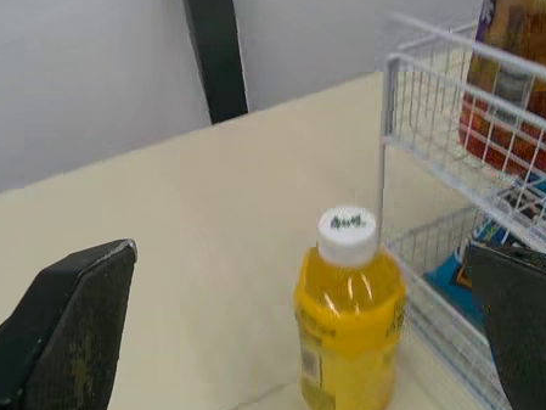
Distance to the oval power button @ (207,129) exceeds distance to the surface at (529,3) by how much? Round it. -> not visible
In three-dimensional space, how far apart are the surface at (490,205) and the small bottle @ (348,330)? Round it. -> 0.10 m
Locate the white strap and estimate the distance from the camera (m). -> no white strap in this image
